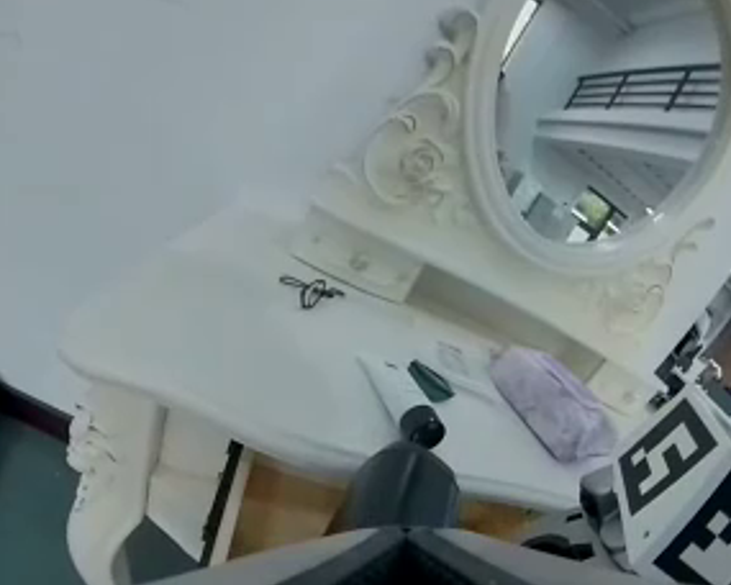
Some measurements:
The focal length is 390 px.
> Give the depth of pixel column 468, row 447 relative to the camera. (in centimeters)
32.7
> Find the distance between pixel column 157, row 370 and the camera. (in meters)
0.253
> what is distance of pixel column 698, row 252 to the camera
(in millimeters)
626
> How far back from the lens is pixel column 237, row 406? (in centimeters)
25.7
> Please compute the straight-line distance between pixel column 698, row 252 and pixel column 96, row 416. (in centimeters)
97.3
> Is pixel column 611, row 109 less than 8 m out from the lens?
yep
